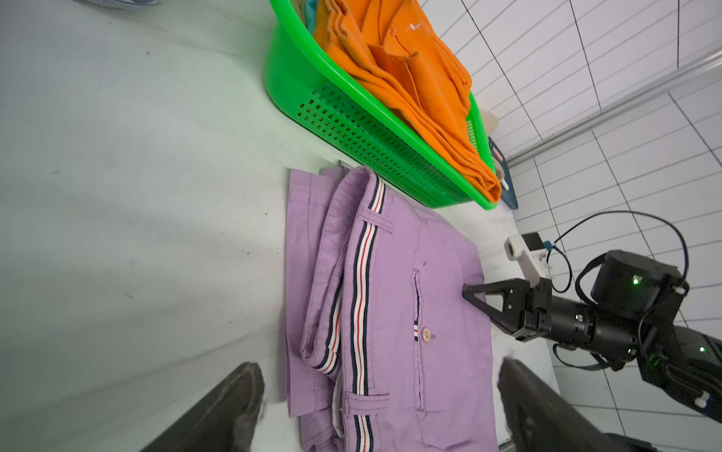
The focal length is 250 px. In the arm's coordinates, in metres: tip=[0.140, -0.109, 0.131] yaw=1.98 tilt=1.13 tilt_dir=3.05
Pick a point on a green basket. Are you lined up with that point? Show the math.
Green basket: pixel (312, 90)
Going straight down, the gripper lands at: (239, 361)
Offset right in the picture ≈ 0.001 m
Offset up in the picture ≈ 0.203 m
Picture right, in the arm's axes = (cos(yaw), sin(yaw)) = (cos(1.98), sin(1.98)) = (-0.398, 0.917)
Picture up, in the arm's axes = (-sin(yaw), cos(yaw)) = (-0.917, -0.398)
Move = offset right × picture right + offset up × picture up = 0.001 × (-0.398, 0.917) + 0.203 × (-0.917, -0.398) = (-0.187, -0.080) m
New position = tip + move = (0.140, -0.109) + (-0.187, -0.080) = (-0.047, -0.189) m
Length of the move = √((-0.187)² + (-0.080)²) = 0.203 m
Lined up (within 0.02 m)? 0.203 ≥ 0.02, so no
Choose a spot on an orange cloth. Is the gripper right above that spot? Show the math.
Orange cloth: pixel (377, 36)
Going straight down, the gripper lands at: (239, 361)
Offset right in the picture ≈ 0.052 m
Offset up in the picture ≈ 0.299 m
Picture right, in the arm's axes = (cos(yaw), sin(yaw)) = (cos(1.98), sin(1.98)) = (-0.398, 0.917)
Picture up, in the arm's axes = (-sin(yaw), cos(yaw)) = (-0.917, -0.398)
Move = offset right × picture right + offset up × picture up = 0.052 × (-0.398, 0.917) + 0.299 × (-0.917, -0.398) = (-0.295, -0.071) m
New position = tip + move = (0.140, -0.109) + (-0.295, -0.071) = (-0.155, -0.180) m
Length of the move = √((-0.295)² + (-0.071)²) = 0.303 m
Lined up (within 0.02 m)? 0.303 ≥ 0.02, so no
